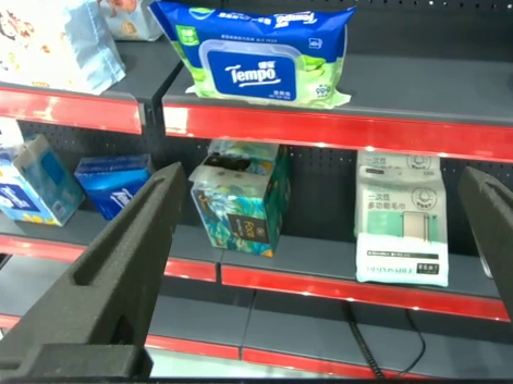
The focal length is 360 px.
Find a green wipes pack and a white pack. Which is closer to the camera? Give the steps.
Green wipes pack: pixel (263, 59), depth ≈ 35.4 cm
White pack: pixel (401, 194), depth ≈ 69.2 cm
Compare the depths: 35.4 < 69.2
Answer: green wipes pack
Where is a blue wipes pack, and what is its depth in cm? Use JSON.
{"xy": [113, 176], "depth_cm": 67.9}
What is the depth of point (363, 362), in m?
0.904
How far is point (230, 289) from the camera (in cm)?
100.7
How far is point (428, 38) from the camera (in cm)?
51.7
